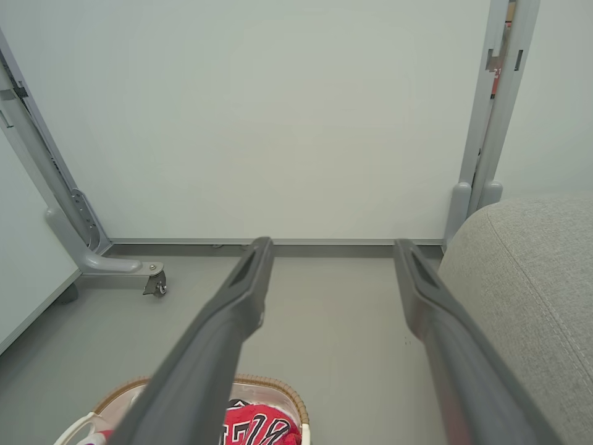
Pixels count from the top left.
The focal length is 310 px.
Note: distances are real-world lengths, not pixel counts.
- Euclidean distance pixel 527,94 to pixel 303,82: 43 cm
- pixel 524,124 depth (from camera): 56 cm
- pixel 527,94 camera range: 53 cm
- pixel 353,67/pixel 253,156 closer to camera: pixel 353,67
